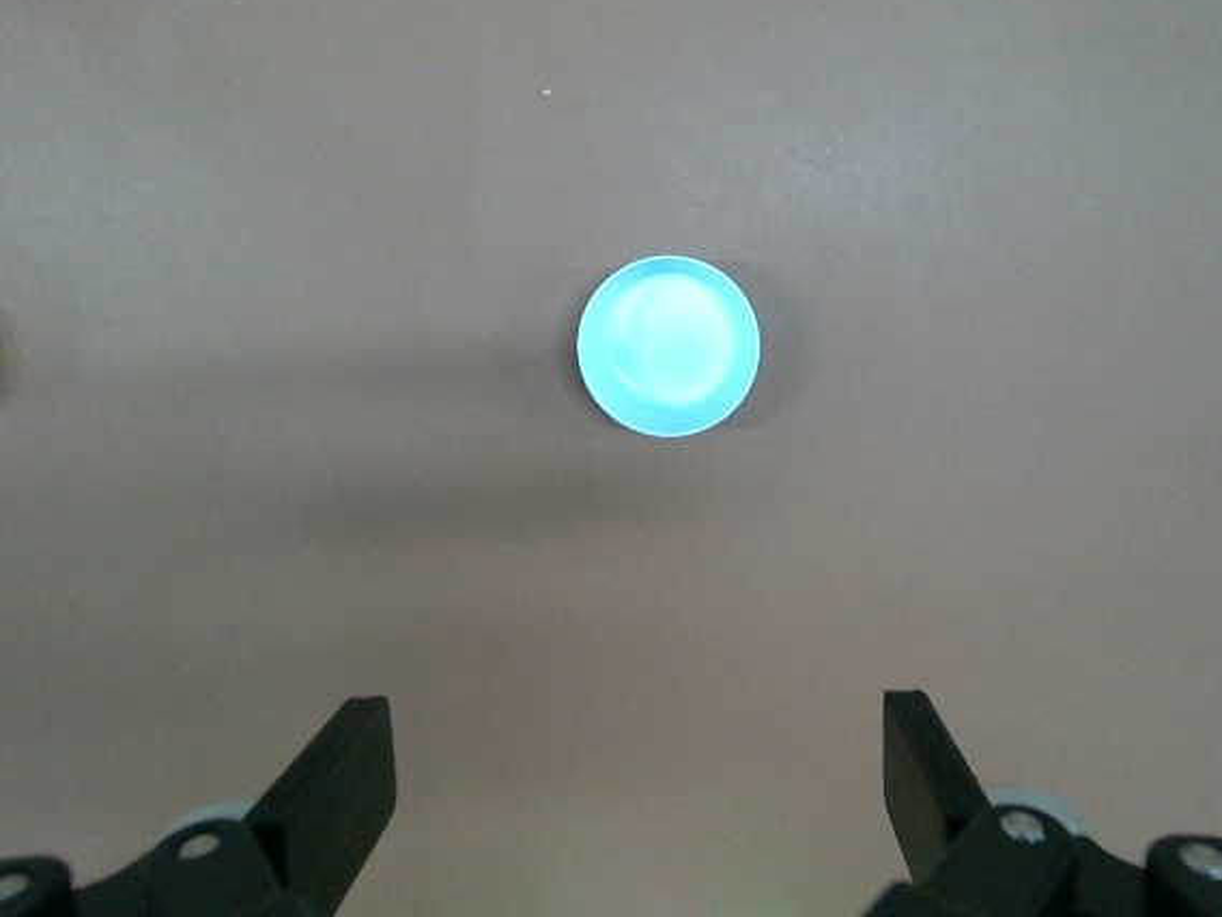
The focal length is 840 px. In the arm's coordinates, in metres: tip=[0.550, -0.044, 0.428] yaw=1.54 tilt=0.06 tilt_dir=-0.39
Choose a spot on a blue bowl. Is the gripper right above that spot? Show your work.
Blue bowl: pixel (668, 330)
Going straight down, the gripper lands at: (686, 379)
Offset right in the picture: about -0.013 m
Offset up in the picture: about 0.035 m
Picture right, in the arm's axes = (cos(yaw), sin(yaw)) = (cos(1.54), sin(1.54)) = (0.031, 1.000)
Picture up, in the arm's axes = (-sin(yaw), cos(yaw)) = (-1.000, 0.031)
Move = offset right * picture right + offset up * picture up = -0.013 * (0.031, 1.000) + 0.035 * (-1.000, 0.031) = (-0.035, -0.012) m
Target = tip + move = (0.550, -0.044) + (-0.035, -0.012) = (0.515, -0.056) m
Length of the move = sqrt((-0.035)^2 + (-0.012)^2) = 0.037 m
Lined up (within 0.02 m)? 0.037 >= 0.02, so no
